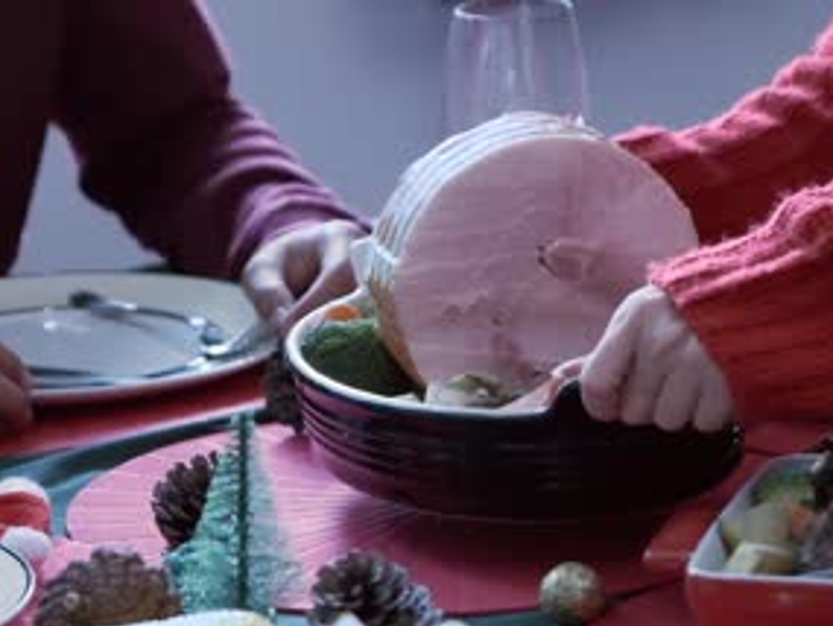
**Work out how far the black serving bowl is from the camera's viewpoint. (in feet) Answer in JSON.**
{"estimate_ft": 6.1}

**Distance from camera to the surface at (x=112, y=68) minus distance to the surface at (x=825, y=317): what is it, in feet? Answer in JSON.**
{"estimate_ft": 3.8}

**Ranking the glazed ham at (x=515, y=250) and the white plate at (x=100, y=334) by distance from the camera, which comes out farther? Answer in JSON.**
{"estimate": "white plate"}

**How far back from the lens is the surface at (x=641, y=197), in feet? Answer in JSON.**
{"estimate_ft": 6.5}

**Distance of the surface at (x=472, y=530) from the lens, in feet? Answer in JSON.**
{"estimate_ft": 6.3}

